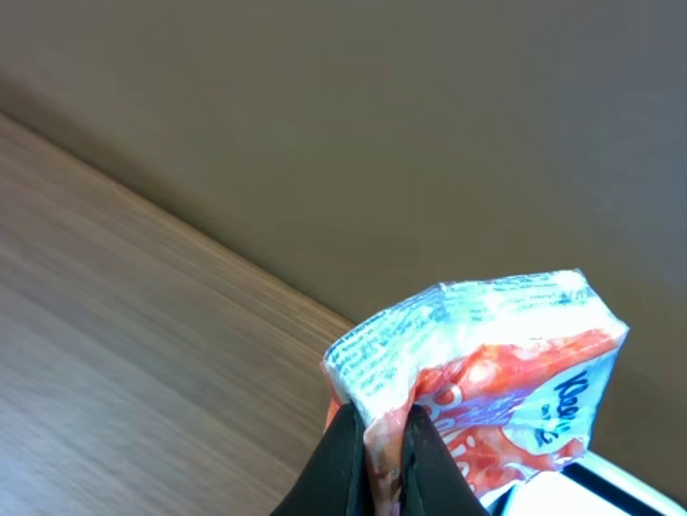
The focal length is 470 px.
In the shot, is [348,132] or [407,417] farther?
[348,132]

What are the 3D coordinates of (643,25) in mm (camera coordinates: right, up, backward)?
(97, 76, -141)

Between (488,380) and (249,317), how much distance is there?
232 millimetres

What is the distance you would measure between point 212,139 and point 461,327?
247 millimetres

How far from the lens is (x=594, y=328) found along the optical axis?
0.308ft

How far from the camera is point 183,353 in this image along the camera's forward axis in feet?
0.910

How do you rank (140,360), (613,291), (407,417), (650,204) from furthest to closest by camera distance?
1. (140,360)
2. (613,291)
3. (650,204)
4. (407,417)

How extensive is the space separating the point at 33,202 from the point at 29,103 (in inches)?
4.39

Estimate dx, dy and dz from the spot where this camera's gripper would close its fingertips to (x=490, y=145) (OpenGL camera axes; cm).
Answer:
(5.5, 8.3, -9.9)

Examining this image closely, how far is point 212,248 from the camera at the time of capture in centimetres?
34.0

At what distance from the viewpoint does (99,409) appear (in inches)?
9.72

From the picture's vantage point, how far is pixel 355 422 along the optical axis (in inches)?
3.25

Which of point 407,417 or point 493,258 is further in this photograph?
point 493,258

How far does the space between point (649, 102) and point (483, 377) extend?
0.127 m

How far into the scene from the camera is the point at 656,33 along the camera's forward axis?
0.140 metres

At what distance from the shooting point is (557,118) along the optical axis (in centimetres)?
17.2

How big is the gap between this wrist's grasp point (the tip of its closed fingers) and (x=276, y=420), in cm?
17.6

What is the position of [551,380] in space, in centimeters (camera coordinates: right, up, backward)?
(4.4, -2.6, -9.4)

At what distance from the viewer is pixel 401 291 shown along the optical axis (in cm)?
27.6

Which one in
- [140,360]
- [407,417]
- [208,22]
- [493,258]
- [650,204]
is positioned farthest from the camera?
[140,360]

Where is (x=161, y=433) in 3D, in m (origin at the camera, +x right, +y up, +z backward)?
(-0.091, -0.089, -0.242)

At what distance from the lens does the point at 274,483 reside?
0.233 meters

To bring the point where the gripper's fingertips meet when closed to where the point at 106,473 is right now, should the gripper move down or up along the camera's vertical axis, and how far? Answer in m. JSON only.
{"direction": "down", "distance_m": 0.066}

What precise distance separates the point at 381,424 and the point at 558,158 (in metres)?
0.146

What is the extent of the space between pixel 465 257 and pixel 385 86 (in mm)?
92

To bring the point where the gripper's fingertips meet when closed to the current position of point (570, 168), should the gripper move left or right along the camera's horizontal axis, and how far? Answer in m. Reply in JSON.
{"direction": "right", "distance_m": 0.083}

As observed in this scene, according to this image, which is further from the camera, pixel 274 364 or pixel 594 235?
pixel 274 364
